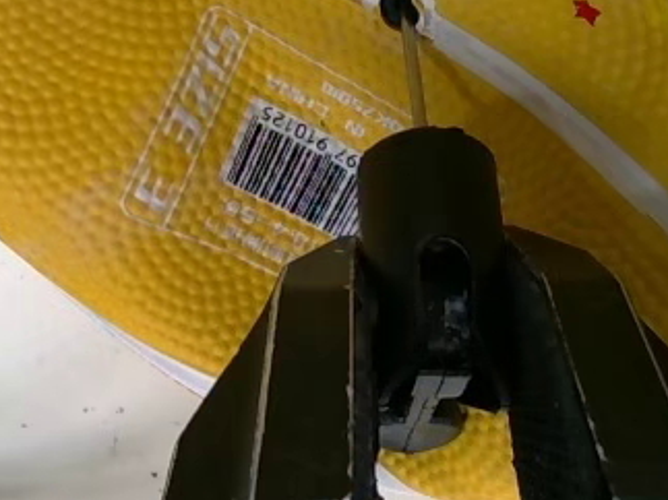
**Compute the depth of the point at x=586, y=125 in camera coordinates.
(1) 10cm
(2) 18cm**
1

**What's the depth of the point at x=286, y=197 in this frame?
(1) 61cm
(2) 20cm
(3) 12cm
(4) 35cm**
3

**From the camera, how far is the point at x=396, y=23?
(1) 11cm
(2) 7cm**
1

